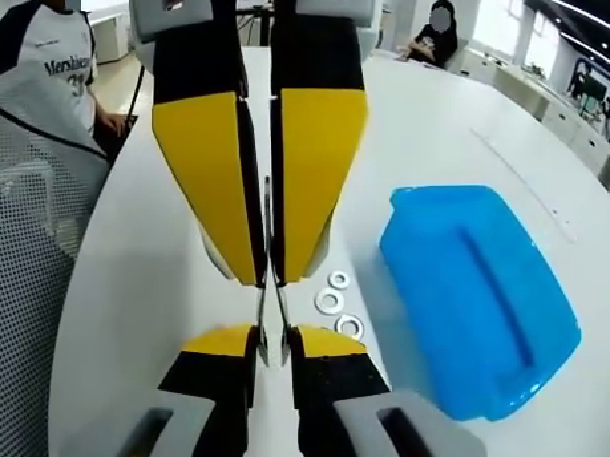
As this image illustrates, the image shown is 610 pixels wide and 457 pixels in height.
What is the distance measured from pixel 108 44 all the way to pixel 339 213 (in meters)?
4.395

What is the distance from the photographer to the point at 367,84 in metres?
0.519

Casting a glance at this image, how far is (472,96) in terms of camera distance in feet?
2.136

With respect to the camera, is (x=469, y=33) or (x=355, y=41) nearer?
(x=355, y=41)

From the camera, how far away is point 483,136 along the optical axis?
441 millimetres

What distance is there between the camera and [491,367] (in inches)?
6.18

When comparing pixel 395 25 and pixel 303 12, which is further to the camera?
pixel 395 25

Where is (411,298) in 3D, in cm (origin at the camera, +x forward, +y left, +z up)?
(17.9, -7.3, -4.8)

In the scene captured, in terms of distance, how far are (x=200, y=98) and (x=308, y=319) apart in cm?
15.2

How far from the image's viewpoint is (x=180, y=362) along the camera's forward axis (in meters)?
0.073

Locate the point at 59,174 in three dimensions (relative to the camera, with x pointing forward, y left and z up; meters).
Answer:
(0.180, 0.223, 0.043)

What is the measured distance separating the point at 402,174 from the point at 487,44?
534.3 cm

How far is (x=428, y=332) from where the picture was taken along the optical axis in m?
0.160

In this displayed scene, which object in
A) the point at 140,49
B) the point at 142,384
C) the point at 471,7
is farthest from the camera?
the point at 471,7

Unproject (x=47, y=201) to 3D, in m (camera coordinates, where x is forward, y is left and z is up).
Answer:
(0.164, 0.218, 0.017)

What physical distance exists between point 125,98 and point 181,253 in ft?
8.679

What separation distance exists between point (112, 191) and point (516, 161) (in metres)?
0.605

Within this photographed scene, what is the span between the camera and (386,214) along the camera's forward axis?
25.4 cm

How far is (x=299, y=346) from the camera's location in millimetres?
92

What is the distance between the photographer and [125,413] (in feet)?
0.145

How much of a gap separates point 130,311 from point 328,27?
188 millimetres

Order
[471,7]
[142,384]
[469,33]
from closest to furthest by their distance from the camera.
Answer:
1. [142,384]
2. [471,7]
3. [469,33]

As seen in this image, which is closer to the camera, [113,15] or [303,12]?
[303,12]
